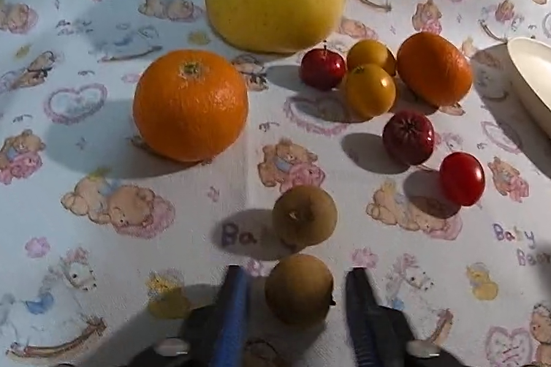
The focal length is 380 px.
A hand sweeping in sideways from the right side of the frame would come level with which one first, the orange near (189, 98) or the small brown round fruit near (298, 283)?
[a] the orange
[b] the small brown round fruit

b

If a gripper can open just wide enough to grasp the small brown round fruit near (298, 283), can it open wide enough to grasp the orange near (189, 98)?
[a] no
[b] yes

a

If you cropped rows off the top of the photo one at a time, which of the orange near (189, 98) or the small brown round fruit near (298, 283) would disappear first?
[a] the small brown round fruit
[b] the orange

b

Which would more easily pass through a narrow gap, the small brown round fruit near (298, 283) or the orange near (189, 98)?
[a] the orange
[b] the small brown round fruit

b

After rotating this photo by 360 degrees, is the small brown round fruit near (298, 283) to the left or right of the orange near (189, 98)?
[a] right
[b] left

a

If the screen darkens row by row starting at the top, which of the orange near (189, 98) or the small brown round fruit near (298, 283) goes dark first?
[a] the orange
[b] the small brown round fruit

a

